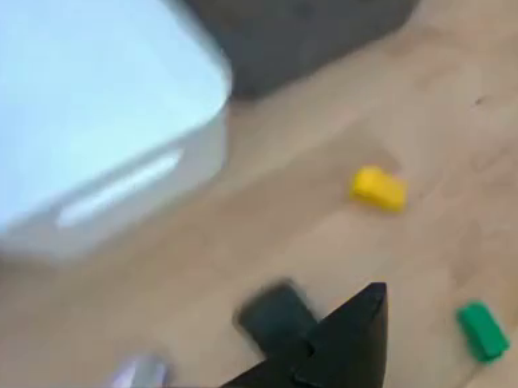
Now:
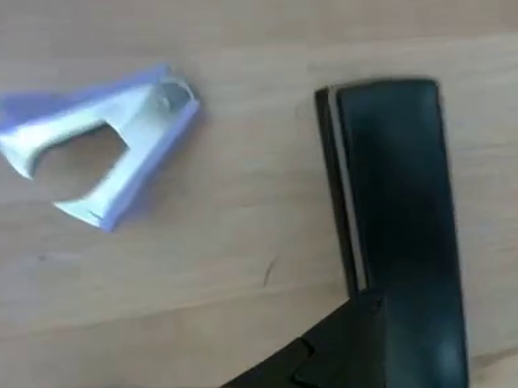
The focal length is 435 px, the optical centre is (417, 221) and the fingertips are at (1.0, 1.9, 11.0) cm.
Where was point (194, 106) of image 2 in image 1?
[163, 368]
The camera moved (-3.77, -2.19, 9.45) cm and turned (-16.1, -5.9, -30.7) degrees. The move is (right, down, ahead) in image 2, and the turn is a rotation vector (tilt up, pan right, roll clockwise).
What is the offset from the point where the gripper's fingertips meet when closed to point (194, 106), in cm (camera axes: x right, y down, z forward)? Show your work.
In image 1: (163, 368)
Lens distortion: small, but the point shifts too little to triangulate reliably
Estimated depth: about 14.7 cm
Right of the camera = (x - centre x) * depth / focal length = (194 - 417) * 14.7 / 435 = -7.5 cm
Down from the camera = (y - centre y) * depth / focal length = (106 - 221) * 14.7 / 435 = -3.9 cm
From the fingertips = (right, down, depth) - fingertips = (-7.5, -3.9, 14.7) - (1.0, 1.9, 11.0) = (-8.5, -5.8, 3.7) cm
Is that point where the fingertips would close? no
